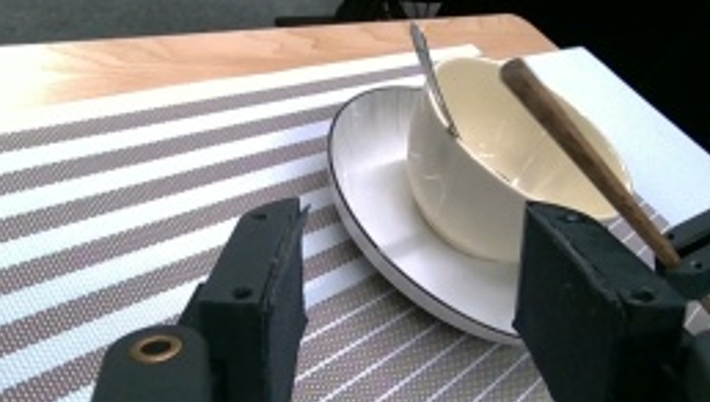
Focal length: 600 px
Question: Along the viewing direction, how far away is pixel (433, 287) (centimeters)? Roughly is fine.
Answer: 29 cm

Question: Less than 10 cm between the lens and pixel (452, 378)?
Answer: No

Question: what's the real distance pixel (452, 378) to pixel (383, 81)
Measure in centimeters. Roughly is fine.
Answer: 23 cm

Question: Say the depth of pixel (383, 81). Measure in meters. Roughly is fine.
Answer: 0.43 m

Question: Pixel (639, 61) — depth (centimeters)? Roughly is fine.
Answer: 130 cm

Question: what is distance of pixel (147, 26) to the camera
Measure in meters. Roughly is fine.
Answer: 1.50 m

